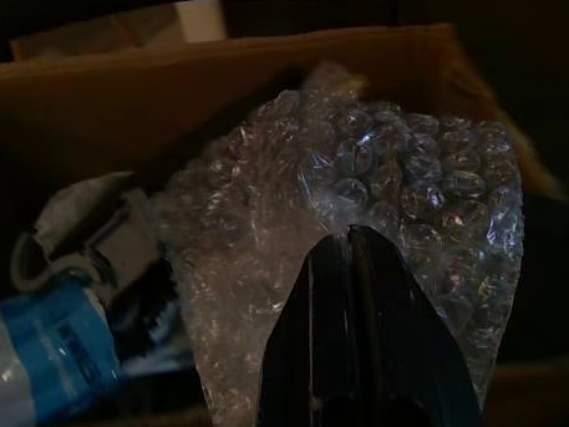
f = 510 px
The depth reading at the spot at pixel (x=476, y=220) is 12.4 centimeters.
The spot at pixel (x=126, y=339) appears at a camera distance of 37.9 centimeters.
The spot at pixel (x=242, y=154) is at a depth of 14.7 centimeters.
